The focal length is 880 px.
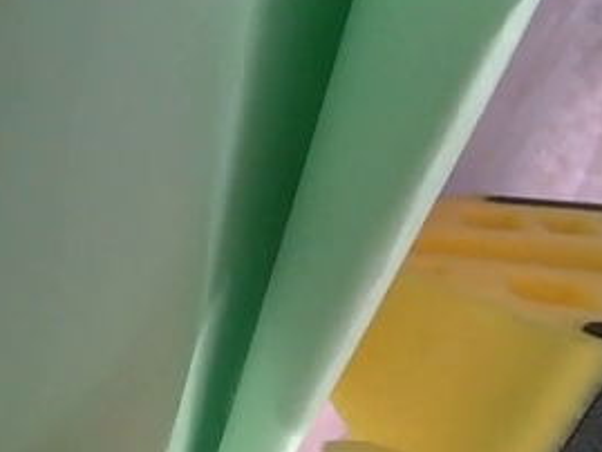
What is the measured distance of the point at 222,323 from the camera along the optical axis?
93 millimetres

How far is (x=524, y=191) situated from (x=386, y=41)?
5.55 inches

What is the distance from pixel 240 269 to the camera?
93mm

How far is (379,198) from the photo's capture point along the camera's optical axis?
89mm

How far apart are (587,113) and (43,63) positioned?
0.194m

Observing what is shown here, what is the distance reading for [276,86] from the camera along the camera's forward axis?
8.7 cm

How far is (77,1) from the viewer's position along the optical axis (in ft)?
0.225

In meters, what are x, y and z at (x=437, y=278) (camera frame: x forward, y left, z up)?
(0.104, -0.015, -0.006)

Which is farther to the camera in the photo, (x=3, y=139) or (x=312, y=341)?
(x=312, y=341)

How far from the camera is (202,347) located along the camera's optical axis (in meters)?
0.092

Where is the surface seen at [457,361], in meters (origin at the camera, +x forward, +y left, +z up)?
(0.097, -0.016, -0.014)

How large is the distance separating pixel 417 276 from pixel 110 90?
4.6cm

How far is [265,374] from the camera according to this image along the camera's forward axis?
96 mm

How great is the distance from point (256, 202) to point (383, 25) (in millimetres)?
22

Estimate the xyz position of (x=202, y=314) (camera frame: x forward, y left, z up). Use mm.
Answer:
(90, 10, -9)

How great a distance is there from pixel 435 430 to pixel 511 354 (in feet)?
0.041

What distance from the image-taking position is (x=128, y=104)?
0.247ft

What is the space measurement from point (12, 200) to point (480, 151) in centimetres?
12.2

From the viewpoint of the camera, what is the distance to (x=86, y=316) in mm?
80
